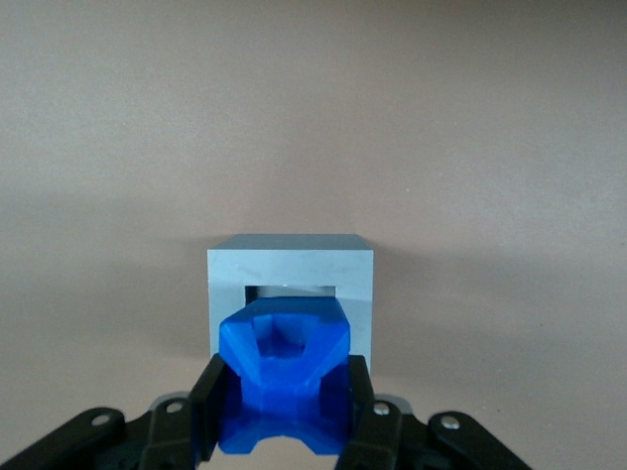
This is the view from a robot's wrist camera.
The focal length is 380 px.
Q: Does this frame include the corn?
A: nope
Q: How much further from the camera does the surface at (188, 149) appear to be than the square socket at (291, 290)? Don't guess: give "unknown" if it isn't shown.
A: roughly 0.064 m
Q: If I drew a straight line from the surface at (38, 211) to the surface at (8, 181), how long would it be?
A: roughly 0.029 m
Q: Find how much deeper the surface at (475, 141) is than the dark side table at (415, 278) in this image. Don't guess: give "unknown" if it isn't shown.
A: unknown
